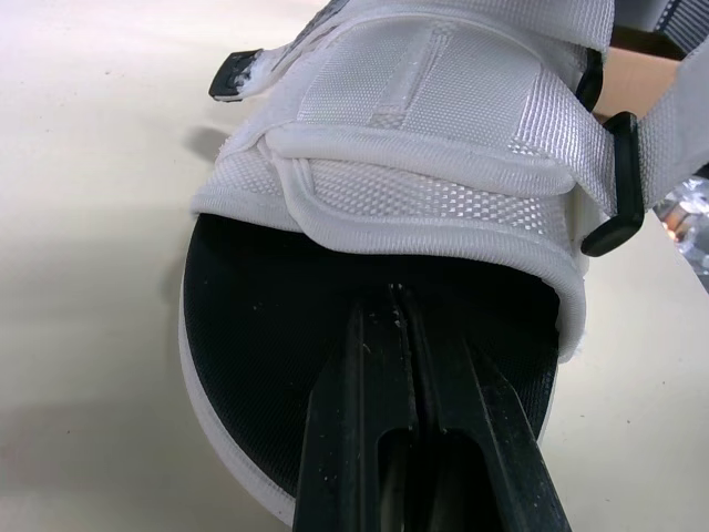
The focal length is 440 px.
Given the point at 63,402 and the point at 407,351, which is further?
the point at 63,402

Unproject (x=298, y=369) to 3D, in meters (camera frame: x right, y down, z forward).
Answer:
(-0.012, 0.021, 0.088)

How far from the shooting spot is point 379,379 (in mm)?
63

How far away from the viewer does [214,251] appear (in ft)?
0.339

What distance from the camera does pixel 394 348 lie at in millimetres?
69

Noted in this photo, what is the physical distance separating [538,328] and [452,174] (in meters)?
0.042

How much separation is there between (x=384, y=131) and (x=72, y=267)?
0.100 metres

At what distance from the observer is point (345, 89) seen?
9.5 cm

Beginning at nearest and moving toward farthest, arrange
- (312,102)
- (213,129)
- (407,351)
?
(407,351), (312,102), (213,129)

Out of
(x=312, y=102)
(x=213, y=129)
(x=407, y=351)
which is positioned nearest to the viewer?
(x=407, y=351)

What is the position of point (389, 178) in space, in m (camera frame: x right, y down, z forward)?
(0.006, -0.017, 0.086)

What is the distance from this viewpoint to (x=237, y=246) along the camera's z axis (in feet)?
0.340

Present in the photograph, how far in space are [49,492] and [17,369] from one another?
32 mm

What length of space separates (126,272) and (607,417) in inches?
5.81

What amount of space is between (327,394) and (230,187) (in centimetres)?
6.0

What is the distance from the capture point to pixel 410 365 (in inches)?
2.61

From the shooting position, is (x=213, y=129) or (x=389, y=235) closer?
(x=389, y=235)

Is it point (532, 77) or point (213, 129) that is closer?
point (532, 77)

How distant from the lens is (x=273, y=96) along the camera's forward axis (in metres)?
0.102

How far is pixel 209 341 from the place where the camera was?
91mm

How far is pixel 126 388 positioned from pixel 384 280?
6.9 centimetres

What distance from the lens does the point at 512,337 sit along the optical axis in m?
0.096

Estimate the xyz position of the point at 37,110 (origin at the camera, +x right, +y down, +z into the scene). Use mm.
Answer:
(-127, -61, 169)
